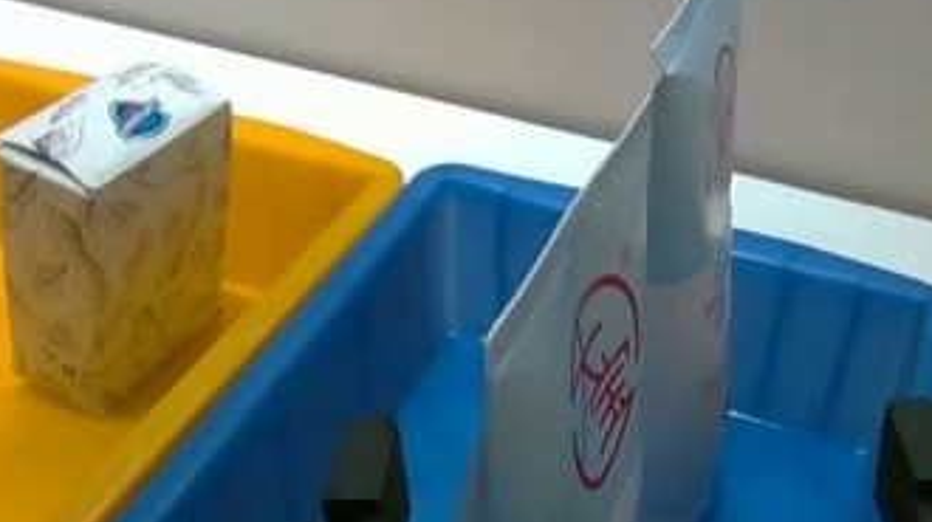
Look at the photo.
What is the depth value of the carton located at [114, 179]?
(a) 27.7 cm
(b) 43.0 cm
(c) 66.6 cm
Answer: a
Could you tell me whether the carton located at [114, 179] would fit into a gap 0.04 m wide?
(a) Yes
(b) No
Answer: b
